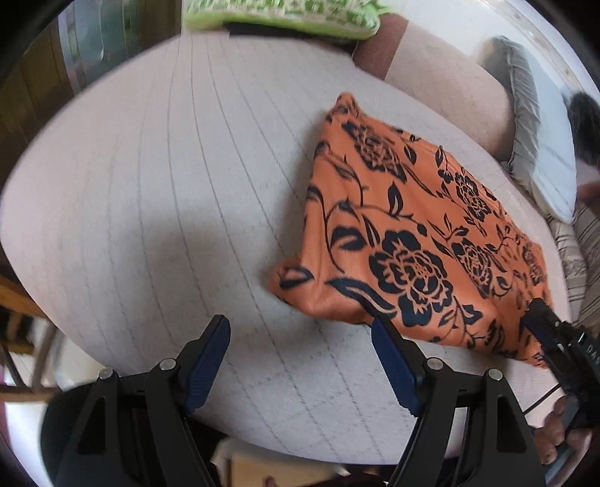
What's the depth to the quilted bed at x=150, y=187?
6.5 inches
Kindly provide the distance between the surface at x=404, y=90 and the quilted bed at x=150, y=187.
24.4 inches
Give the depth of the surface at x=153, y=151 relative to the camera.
7.2 inches
